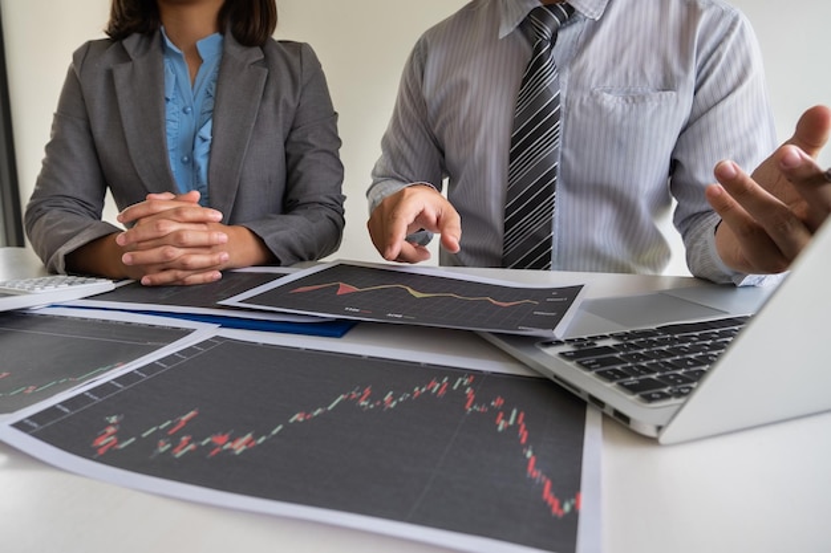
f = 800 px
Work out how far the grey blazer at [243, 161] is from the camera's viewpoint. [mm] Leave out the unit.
1097

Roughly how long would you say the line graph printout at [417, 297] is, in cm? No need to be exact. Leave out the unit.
31

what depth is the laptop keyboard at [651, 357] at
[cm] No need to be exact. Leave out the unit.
59

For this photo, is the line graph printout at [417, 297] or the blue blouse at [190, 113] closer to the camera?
line graph printout

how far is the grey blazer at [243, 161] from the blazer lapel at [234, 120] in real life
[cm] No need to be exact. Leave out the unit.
6

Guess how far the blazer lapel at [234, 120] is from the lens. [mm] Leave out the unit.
1097

